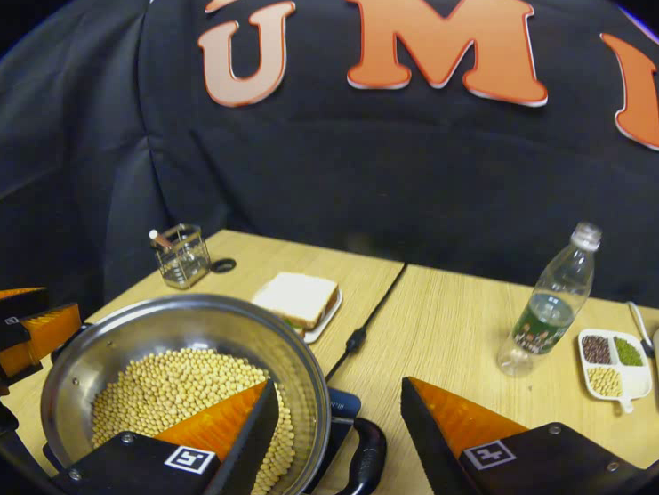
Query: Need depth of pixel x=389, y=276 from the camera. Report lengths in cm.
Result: 52.4
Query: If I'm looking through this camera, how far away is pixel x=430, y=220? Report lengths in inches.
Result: 21.5
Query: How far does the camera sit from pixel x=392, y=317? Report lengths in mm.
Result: 427
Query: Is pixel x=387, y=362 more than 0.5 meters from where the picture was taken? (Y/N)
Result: N
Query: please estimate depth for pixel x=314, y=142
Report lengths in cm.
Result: 55.9
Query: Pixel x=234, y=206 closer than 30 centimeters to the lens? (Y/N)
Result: N
